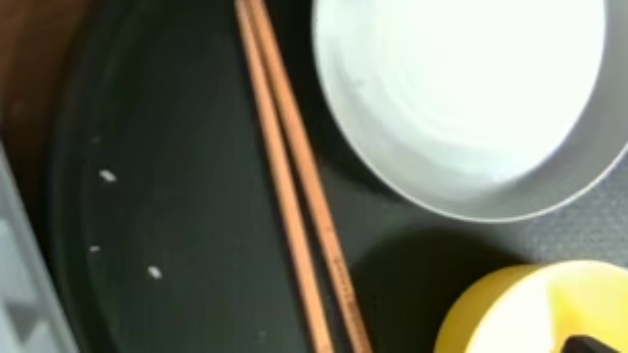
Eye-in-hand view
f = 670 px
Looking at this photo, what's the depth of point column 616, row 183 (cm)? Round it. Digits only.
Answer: 38
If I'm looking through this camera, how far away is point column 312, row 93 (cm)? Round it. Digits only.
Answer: 32
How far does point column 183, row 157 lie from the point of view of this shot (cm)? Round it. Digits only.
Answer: 30
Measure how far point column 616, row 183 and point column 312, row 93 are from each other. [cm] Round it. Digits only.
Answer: 18
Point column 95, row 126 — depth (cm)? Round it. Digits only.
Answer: 29
